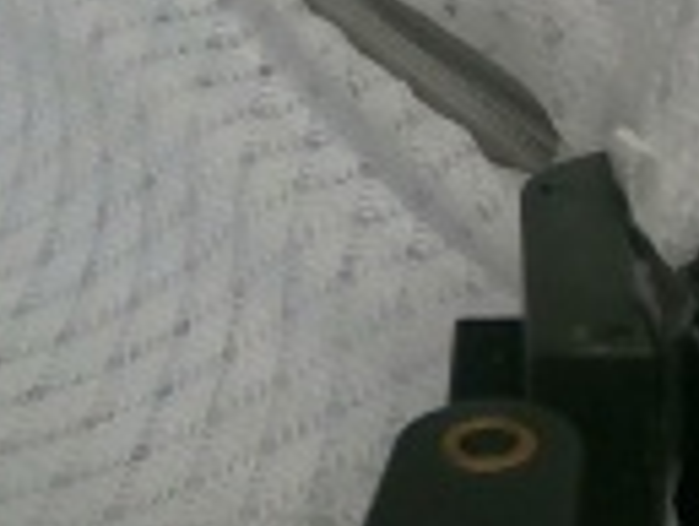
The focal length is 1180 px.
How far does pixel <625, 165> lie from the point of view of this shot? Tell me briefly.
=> The camera sees pixel <625, 165> at a depth of 0.101m.
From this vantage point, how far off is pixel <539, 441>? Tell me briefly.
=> Along the camera's viewing axis, pixel <539, 441> is 0.071m out.
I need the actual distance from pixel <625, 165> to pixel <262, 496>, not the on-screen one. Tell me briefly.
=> The distance separating pixel <625, 165> and pixel <262, 496> is roughly 0.058m.
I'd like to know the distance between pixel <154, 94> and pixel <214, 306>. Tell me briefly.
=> Measured point to point, pixel <154, 94> and pixel <214, 306> are 0.034m apart.
